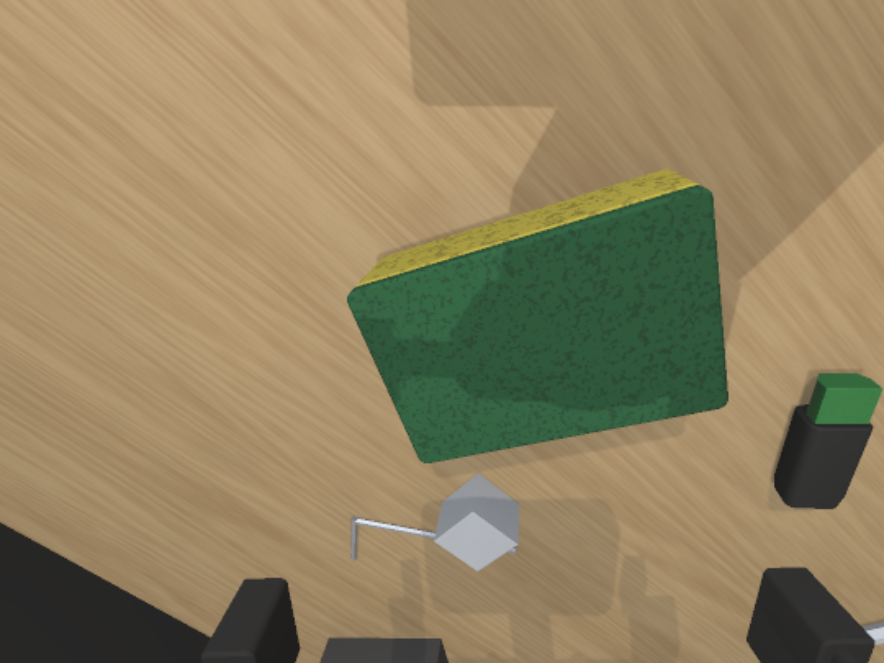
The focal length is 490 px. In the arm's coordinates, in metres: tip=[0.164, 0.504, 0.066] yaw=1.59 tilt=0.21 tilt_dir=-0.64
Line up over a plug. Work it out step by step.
Plug: at (825, 441)
Spot straight below the gripper: (526, 391)
Gap right in the image: about 0.108 m
Gap up in the image: about -0.029 m
Image right, in the arm's axes = (cos(yaw), sin(yaw)) = (cos(1.59), sin(1.59)) = (-0.019, 1.000)
Image up, in the arm's axes = (-sin(yaw), cos(yaw)) = (-1.000, -0.019)
Move = gap right * image right + gap up * image up = 0.108 * (-0.019, 1.000) + (-0.029) * (-1.000, -0.019) = (0.027, 0.109) m
Target = tip + move = (0.164, 0.504) + (0.027, 0.109) = (0.191, 0.613) m
Distance to move = sqrt(0.027^2 + 0.109^2) = 0.112 m
Lined up to begin with (within 0.02 m)? 0.112 >= 0.02, so no
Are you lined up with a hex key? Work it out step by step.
Hex key: at (387, 527)
Spot straight below the gripper: (526, 391)
Gap right in the image: about -0.066 m
Gap up in the image: about -0.106 m
Image right, in the arm's axes = (cos(yaw), sin(yaw)) = (cos(1.59), sin(1.59)) = (-0.019, 1.000)
Image up, in the arm's axes = (-sin(yaw), cos(yaw)) = (-1.000, -0.019)
Move = gap right * image right + gap up * image up = -0.066 * (-0.019, 1.000) + (-0.106) * (-1.000, -0.019) = (0.107, -0.064) m
Target = tip + move = (0.164, 0.504) + (0.107, -0.064) = (0.271, 0.440) m
Distance to move = sqrt(0.107^2 + (-0.064)^2) = 0.125 m
Lined up (within 0.02 m)? 0.125 >= 0.02, so no
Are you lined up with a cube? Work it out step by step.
Cube: at (478, 523)
Spot straight below the gripper: (526, 391)
Gap right in the image: about -0.017 m
Gap up in the image: about -0.074 m
Image right, in the arm's axes = (cos(yaw), sin(yaw)) = (cos(1.59), sin(1.59)) = (-0.019, 1.000)
Image up, in the arm's axes = (-sin(yaw), cos(yaw)) = (-1.000, -0.019)
Move = gap right * image right + gap up * image up = -0.017 * (-0.019, 1.000) + (-0.074) * (-1.000, -0.019) = (0.074, -0.016) m
Target = tip + move = (0.164, 0.504) + (0.074, -0.016) = (0.238, 0.488) m
Distance to move = sqrt(0.074^2 + (-0.016)^2) = 0.076 m
Lined up (within 0.02 m)? 0.076 >= 0.02, so no
